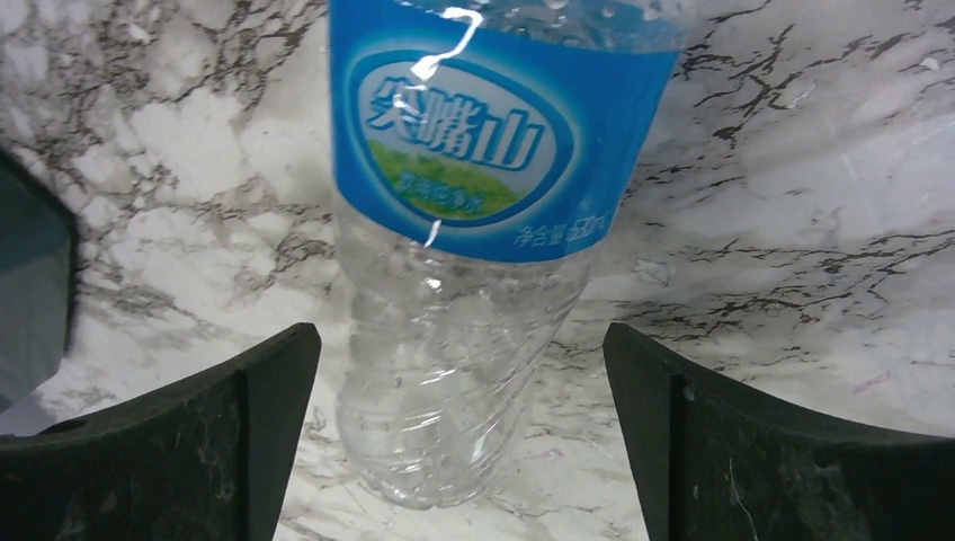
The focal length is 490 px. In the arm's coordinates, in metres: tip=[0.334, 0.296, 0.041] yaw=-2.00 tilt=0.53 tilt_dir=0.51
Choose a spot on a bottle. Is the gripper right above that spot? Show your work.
Bottle: pixel (496, 92)
Spot straight below the gripper: (493, 289)
Offset right in the picture ≈ 0.025 m
Offset up in the picture ≈ 0.080 m
Picture right, in the arm's axes = (cos(yaw), sin(yaw)) = (cos(-2.00), sin(-2.00)) = (-0.416, -0.909)
Picture up, in the arm's axes = (-sin(yaw), cos(yaw)) = (0.909, -0.416)
Move = offset right × picture right + offset up × picture up = 0.025 × (-0.416, -0.909) + 0.080 × (0.909, -0.416) = (0.062, -0.056) m
Goal = tip + move = (0.334, 0.296) + (0.062, -0.056) = (0.396, 0.240) m
Length of the move = √(0.062² + (-0.056)²) = 0.084 m
Lined up (within 0.02 m)? 0.084 ≥ 0.02, so no
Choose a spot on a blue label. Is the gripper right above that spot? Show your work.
Blue label: pixel (489, 147)
Spot straight below the gripper: (493, 289)
Offset right in the picture ≈ 0.024 m
Offset up in the picture ≈ 0.072 m
Picture right, in the arm's axes = (cos(yaw), sin(yaw)) = (cos(-2.00), sin(-2.00)) = (-0.416, -0.909)
Picture up, in the arm's axes = (-sin(yaw), cos(yaw)) = (0.909, -0.416)
Move = offset right × picture right + offset up × picture up = 0.024 × (-0.416, -0.909) + 0.072 × (0.909, -0.416) = (0.055, -0.052) m
Goal = tip + move = (0.334, 0.296) + (0.055, -0.052) = (0.389, 0.244) m
Length of the move = √(0.055² + (-0.052)²) = 0.076 m
Lined up (within 0.02 m)? 0.076 ≥ 0.02, so no
